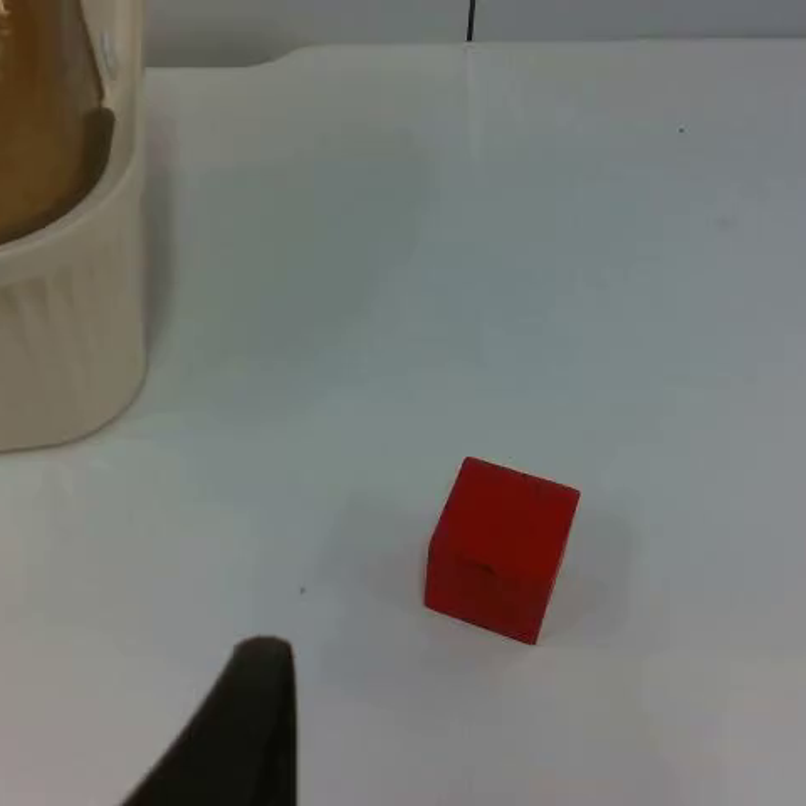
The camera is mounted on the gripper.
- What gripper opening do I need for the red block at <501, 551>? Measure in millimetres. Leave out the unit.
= 50
